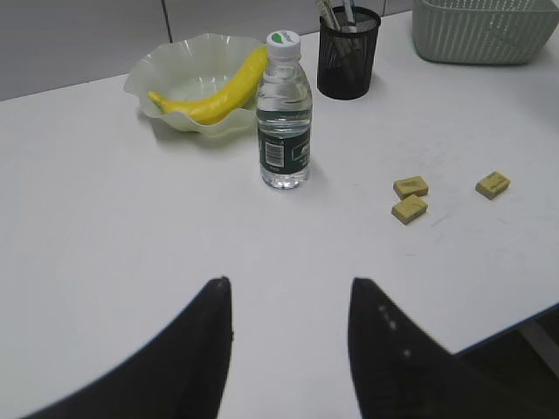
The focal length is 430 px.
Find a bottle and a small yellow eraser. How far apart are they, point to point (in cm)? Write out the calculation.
Bottle: pixel (284, 102), depth ≈ 41.5 cm
Small yellow eraser: pixel (412, 207), depth ≈ 45.8 cm
Difference in the image plane ≈ 17.1 cm
Depth difference = 45.8 - 41.5 = 4.3 cm
Straight-line distance = sqrt(difference in the image plane^2 + depth difference^2) = sqrt(17.1^2 + 4.3^2) = 17.6 cm
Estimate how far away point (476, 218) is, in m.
0.460
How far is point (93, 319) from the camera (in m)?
0.384
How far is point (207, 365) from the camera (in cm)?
9.0
